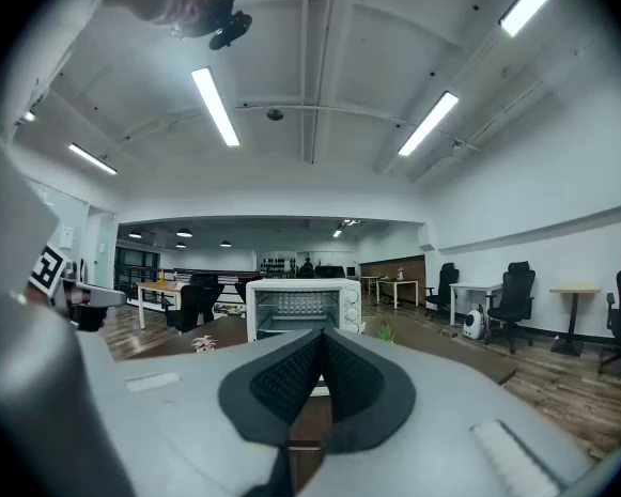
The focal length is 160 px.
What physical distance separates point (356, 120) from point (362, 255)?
3.739 m

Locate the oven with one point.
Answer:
(299,305)

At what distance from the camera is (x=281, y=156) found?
3190 mm

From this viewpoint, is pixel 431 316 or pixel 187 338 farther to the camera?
pixel 431 316

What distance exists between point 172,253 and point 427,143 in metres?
7.343

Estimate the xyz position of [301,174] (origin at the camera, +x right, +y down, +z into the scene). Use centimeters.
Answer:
(-18.9, -152.9, 318.2)

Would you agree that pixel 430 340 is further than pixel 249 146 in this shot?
No

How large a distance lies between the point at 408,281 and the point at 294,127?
14.876 ft

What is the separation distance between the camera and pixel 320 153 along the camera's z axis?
9.882ft

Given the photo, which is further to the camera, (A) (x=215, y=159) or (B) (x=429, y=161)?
(A) (x=215, y=159)

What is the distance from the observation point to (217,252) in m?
4.638

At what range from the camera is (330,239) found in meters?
4.937

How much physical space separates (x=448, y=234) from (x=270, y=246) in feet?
14.878

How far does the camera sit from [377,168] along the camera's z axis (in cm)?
321.8

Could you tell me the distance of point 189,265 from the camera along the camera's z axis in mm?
4540

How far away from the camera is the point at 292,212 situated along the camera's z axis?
10.138 ft

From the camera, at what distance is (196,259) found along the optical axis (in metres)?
4.578

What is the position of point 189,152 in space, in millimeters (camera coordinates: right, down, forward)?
(-2698, -2115, 2836)
